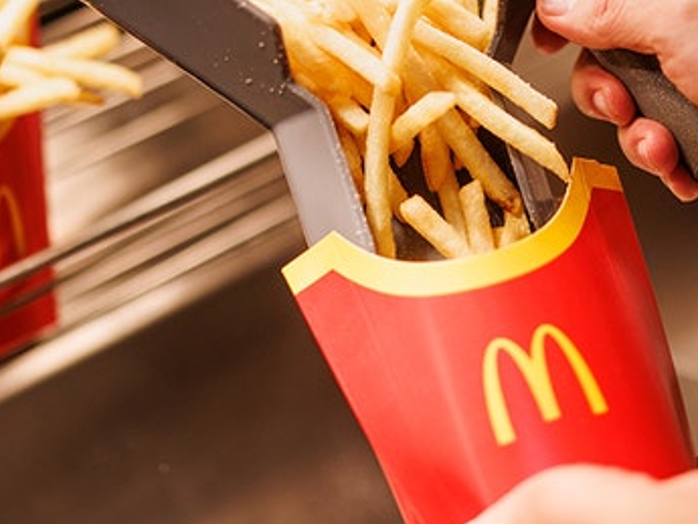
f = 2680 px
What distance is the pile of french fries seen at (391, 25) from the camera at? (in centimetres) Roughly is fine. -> 81 centimetres
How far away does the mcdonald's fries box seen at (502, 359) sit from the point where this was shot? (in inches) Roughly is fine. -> 31 inches
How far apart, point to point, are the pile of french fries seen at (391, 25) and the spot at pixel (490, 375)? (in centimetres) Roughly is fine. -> 11 centimetres
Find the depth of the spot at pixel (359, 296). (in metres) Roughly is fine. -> 0.78 metres
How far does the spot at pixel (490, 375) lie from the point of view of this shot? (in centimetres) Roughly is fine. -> 78 centimetres
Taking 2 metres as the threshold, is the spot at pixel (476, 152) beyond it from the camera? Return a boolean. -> false
